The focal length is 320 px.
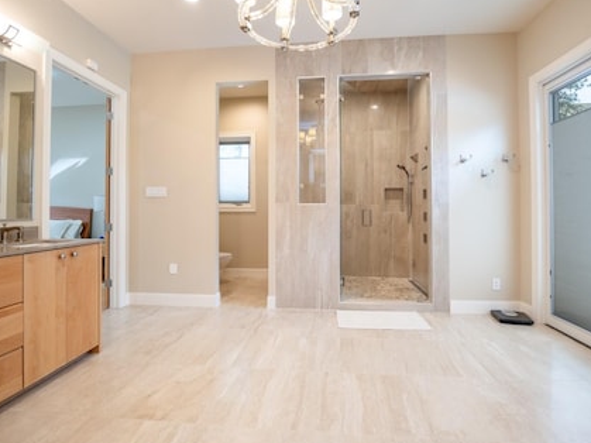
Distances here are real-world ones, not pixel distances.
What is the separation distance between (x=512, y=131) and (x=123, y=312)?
4277 mm

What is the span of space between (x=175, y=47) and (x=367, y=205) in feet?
10.4

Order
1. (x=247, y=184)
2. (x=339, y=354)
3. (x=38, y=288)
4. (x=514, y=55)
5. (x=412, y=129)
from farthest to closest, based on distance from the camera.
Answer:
(x=247, y=184) → (x=412, y=129) → (x=514, y=55) → (x=339, y=354) → (x=38, y=288)

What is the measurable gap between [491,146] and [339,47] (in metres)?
1.83

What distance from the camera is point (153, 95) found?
3461mm

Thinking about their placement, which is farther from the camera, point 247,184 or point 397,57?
point 247,184

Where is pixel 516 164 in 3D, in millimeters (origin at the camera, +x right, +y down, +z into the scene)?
(2174, -570, 2998)

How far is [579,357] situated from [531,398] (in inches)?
32.3

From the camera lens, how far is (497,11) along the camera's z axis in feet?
8.62

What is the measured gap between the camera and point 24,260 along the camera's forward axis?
1.79 m

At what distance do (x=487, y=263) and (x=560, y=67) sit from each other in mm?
1815

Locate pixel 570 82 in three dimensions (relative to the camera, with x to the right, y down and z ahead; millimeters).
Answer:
(2270, -1151, 2460)

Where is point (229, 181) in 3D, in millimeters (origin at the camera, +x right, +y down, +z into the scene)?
(-1048, -671, 5113)

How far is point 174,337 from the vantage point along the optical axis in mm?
2653

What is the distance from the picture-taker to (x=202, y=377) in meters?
2.04

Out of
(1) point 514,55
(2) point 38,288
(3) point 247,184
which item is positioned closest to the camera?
(2) point 38,288

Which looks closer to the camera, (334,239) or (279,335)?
(279,335)

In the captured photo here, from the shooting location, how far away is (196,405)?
1.75 meters

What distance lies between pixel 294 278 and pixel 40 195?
2247mm

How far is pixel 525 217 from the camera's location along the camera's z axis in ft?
9.71

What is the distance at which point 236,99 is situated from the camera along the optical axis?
4892 mm

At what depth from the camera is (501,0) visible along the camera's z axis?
8.11 ft

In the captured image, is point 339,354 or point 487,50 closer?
point 339,354
